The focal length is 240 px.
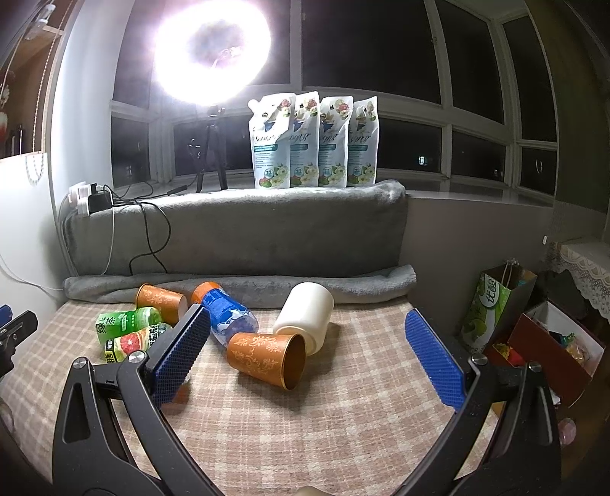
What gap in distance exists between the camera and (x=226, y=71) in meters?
0.398

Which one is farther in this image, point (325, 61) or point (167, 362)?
point (325, 61)

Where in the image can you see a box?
(549, 343)

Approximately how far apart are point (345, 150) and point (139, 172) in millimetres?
1015

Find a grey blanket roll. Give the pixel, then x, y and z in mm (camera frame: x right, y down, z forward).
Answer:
(244, 284), at (-111, 78, 406)

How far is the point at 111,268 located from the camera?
16.20 inches

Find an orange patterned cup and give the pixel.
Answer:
(266, 352)

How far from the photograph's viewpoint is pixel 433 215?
44.1cm

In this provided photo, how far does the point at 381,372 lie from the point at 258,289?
249 millimetres

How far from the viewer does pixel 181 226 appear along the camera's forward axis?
399 millimetres

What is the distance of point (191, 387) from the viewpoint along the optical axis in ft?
0.776

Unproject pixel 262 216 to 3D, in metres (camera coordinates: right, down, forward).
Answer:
(-0.077, -0.044, 0.410)

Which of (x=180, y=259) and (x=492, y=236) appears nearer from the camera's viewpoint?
(x=180, y=259)

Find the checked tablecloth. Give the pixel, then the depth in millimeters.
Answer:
(343, 411), 213 millimeters

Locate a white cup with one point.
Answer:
(305, 318)

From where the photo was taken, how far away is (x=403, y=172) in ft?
3.865

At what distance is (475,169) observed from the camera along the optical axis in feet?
3.986

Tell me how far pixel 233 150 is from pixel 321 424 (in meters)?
1.195

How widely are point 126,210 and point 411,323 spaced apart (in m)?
0.523

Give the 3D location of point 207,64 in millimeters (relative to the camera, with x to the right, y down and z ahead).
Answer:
(-228, -407, 392)

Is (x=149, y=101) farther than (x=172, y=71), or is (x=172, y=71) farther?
(x=149, y=101)

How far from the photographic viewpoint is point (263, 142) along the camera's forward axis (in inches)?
19.12
